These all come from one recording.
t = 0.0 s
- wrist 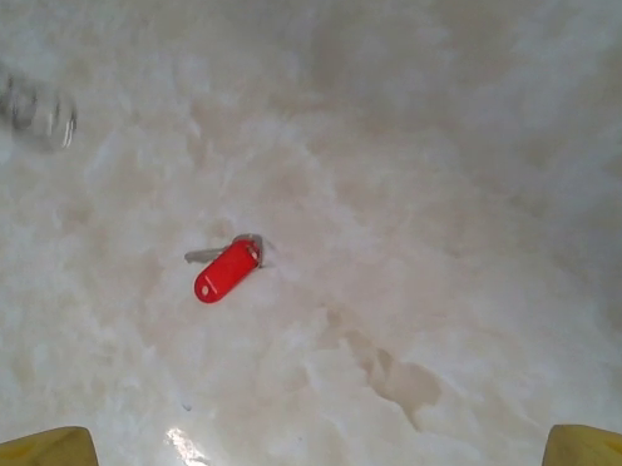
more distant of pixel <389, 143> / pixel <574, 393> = pixel <389, 143>
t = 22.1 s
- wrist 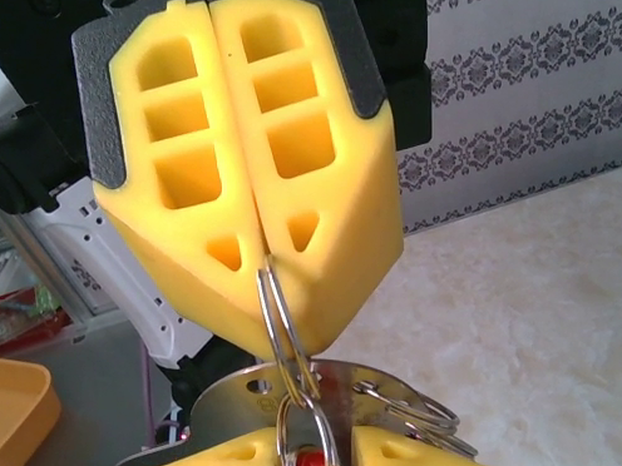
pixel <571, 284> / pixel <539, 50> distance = 14.1 inches
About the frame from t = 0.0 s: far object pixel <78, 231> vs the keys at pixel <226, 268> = pixel <78, 231>
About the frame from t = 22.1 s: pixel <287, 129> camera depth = 3.3 inches
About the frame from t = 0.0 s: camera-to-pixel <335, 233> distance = 11.6 inches
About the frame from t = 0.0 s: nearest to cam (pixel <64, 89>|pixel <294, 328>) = pixel <294, 328>
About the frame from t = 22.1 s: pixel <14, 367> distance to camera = 26.3 inches
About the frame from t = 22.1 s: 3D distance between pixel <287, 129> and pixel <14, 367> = 29.1 inches
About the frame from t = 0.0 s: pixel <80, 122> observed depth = 15.2 inches
